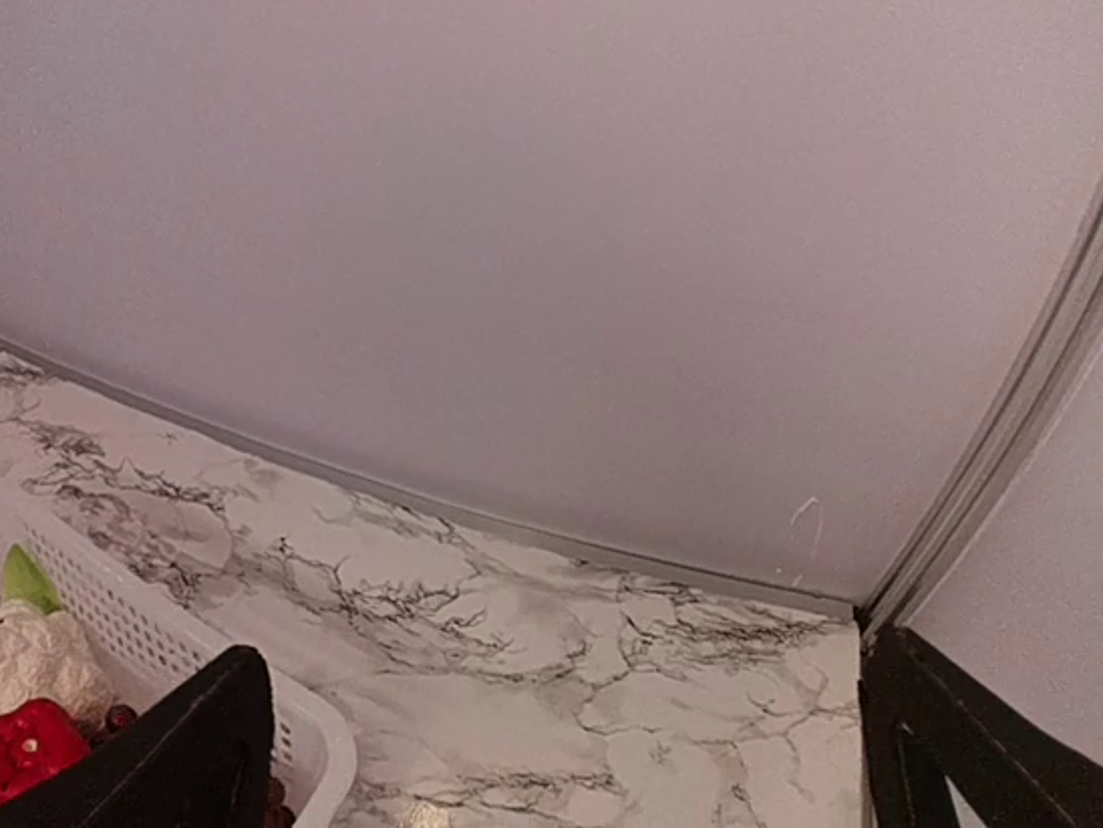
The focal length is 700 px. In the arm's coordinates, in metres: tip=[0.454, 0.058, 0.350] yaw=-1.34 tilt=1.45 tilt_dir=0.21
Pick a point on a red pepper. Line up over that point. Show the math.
Red pepper: at (25, 746)
Spot straight below the gripper: below the picture
Error right in the picture: about -0.248 m
Error up in the picture: about 0.040 m
Picture right, in the arm's axes = (cos(yaw), sin(yaw)) = (cos(-1.34), sin(-1.34)) = (0.229, -0.973)
Picture up, in the arm's axes = (-sin(yaw), cos(yaw)) = (0.973, 0.229)
Move = error right * picture right + error up * picture up = -0.248 * (0.229, -0.973) + 0.040 * (0.973, 0.229) = (-0.018, 0.250) m
New position = tip + move = (0.454, 0.058) + (-0.018, 0.250) = (0.436, 0.308) m
Length of the move = sqrt((-0.018)^2 + 0.250^2) = 0.251 m
Already lined up (within 0.02 m)? 0.251 >= 0.02, so no
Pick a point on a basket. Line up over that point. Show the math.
Basket: at (151, 645)
Spot straight below the gripper: below the picture
Error right in the picture: about -0.205 m
Error up in the picture: about 0.133 m
Picture right, in the arm's axes = (cos(yaw), sin(yaw)) = (cos(-1.34), sin(-1.34)) = (0.229, -0.973)
Picture up, in the arm's axes = (-sin(yaw), cos(yaw)) = (0.973, 0.229)
Move = error right * picture right + error up * picture up = -0.205 * (0.229, -0.973) + 0.133 * (0.973, 0.229) = (0.082, 0.230) m
New position = tip + move = (0.454, 0.058) + (0.082, 0.230) = (0.536, 0.288) m
Length of the move = sqrt(0.082^2 + 0.230^2) = 0.244 m
Already lined up (within 0.02 m)? 0.244 >= 0.02, so no
